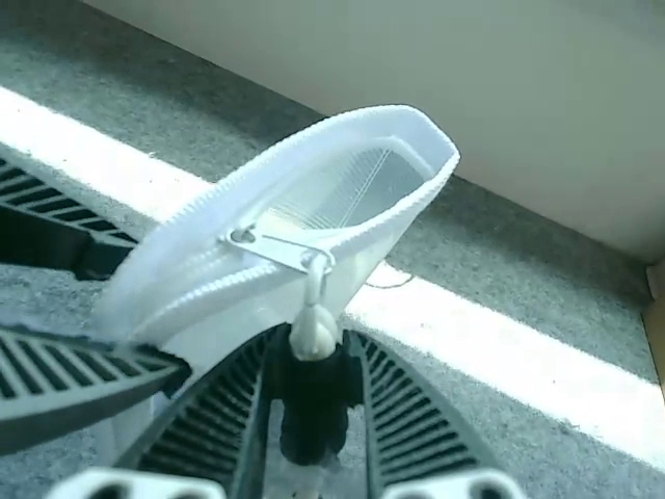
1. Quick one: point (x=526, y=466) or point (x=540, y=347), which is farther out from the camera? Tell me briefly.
point (x=540, y=347)
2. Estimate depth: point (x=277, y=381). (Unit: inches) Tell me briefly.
4.3 inches or so.
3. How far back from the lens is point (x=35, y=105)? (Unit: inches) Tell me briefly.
Approximately 16.2 inches.
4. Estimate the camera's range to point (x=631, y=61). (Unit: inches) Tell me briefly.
The depth is 16.3 inches.
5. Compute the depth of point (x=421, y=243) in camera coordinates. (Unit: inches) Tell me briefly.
Maybe 17.6 inches.
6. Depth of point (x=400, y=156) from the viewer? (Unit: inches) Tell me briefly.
6.4 inches from the camera.
